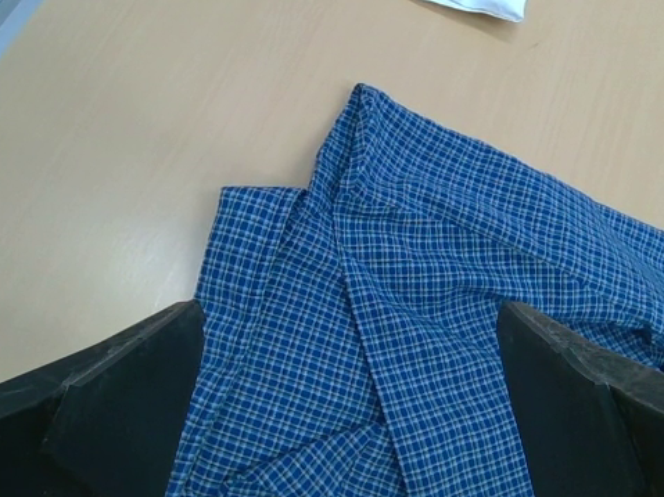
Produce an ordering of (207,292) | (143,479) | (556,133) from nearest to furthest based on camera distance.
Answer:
(143,479)
(207,292)
(556,133)

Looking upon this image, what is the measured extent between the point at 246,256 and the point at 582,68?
0.29m

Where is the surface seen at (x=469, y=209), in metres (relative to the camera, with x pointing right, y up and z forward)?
(0.083, 0.023, 0.322)

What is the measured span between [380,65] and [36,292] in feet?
0.80

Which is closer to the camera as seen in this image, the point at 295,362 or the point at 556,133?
the point at 295,362

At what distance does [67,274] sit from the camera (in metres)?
0.29

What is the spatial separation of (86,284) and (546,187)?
0.28 meters

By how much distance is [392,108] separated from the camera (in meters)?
0.34

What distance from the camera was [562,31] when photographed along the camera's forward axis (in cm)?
39.8

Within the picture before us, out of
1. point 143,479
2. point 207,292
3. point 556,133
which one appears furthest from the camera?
point 556,133

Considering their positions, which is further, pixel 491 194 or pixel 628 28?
pixel 628 28

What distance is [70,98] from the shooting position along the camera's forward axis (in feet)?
1.03

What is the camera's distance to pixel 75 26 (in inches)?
12.73

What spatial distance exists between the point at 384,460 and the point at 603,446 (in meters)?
0.22

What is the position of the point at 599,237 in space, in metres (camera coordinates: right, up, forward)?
(0.170, 0.007, 0.332)

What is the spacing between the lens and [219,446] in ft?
0.91

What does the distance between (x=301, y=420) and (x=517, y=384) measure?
0.579ft

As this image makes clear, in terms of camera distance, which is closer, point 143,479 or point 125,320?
point 143,479

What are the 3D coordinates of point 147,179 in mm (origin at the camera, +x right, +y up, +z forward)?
(-103, 39, 312)

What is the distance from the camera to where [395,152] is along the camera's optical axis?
336mm

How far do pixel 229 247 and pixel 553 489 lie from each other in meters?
0.21

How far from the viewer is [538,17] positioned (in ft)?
1.30

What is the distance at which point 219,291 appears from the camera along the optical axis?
291 millimetres
